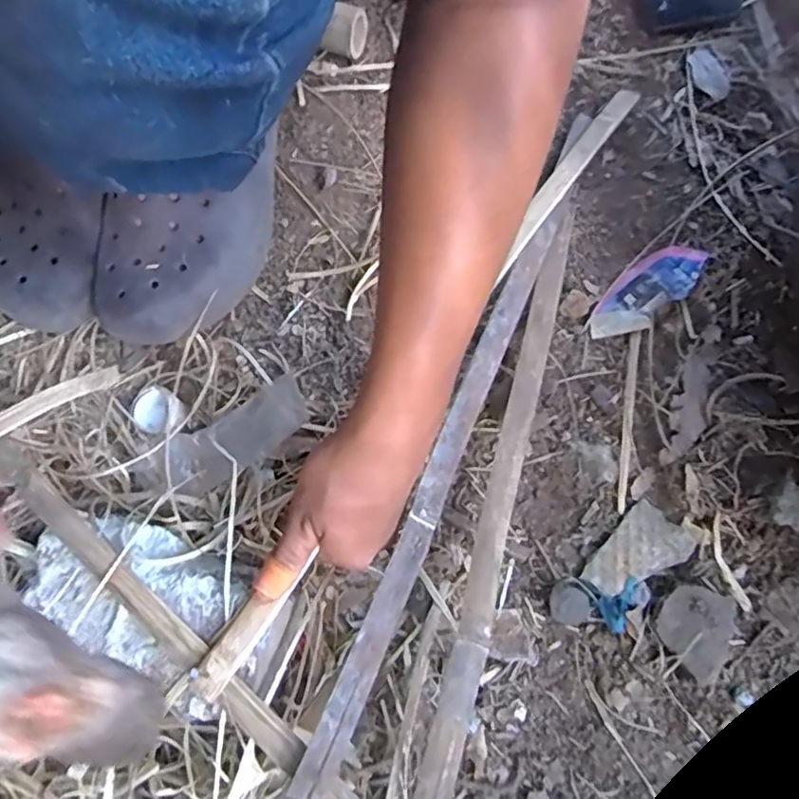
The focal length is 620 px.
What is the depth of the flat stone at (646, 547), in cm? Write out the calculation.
Opposite edges: (662, 512), (599, 590)
True size ≈ 6.5 cm
Size in pixels = √((662 − 599)² + (590 − 512)²) = 100 px
Depth = focal length × true size ÷ size in pixels = 620 × 6.5 ÷ 100 = 40.3 cm
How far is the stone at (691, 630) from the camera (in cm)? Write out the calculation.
Opposite edges: (699, 586), (699, 686)
True size ≈ 6.1 cm
Size in pixels = 686 − 586 = 100 px
Depth = focal length × true size ÷ size in pixels = 620 × 6.1 ÷ 100 = 37.8 cm
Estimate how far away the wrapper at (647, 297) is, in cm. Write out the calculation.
Opposite edges: (592, 338), (700, 250)
True size ≈ 10.0 cm
Size in pixels = √((700 − 592)² + (338 − 250)²) = 139 px
Depth = focal length × true size ÷ size in pixels = 620 × 10.0 ÷ 139 = 44.6 cm
